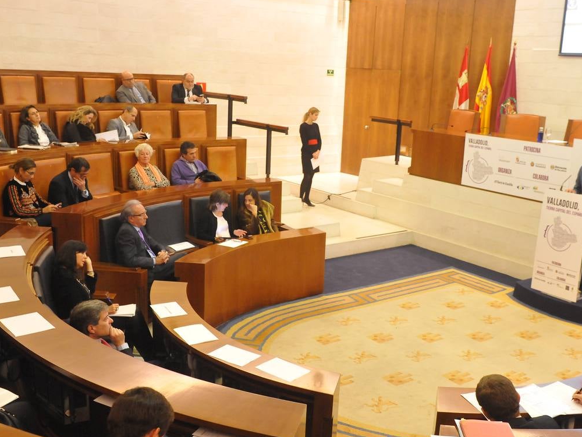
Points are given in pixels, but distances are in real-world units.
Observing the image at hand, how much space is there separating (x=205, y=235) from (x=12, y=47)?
14.2 feet

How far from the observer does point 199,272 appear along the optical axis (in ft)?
15.6

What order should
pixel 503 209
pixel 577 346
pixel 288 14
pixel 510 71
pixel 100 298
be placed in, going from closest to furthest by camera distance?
1. pixel 100 298
2. pixel 577 346
3. pixel 503 209
4. pixel 510 71
5. pixel 288 14

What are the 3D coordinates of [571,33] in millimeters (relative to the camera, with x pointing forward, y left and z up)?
(7760, -3566, 2347)

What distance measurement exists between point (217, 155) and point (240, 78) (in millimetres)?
3652

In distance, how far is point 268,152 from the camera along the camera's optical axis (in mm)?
7043

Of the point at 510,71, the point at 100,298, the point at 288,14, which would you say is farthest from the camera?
the point at 288,14

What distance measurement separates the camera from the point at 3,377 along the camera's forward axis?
10.3 ft

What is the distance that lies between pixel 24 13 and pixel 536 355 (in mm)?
7172

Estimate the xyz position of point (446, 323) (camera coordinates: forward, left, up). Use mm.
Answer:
(5367, -1343, -910)

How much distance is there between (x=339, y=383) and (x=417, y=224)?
5308 millimetres

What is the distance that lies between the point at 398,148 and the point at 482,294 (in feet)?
10.5

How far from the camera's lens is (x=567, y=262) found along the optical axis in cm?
565

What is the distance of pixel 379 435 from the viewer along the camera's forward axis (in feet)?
12.0

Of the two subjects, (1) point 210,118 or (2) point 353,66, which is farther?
(2) point 353,66

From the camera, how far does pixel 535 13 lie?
8163 mm

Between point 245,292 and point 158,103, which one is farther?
point 158,103

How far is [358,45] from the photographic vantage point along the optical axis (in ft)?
35.9

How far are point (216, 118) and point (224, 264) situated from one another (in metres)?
4.18

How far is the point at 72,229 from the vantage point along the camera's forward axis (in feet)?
15.5

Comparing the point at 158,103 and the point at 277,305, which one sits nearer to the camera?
the point at 277,305

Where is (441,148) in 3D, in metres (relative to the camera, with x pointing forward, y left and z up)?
(7.59, -1.85, 0.86)

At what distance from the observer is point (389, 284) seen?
633 cm
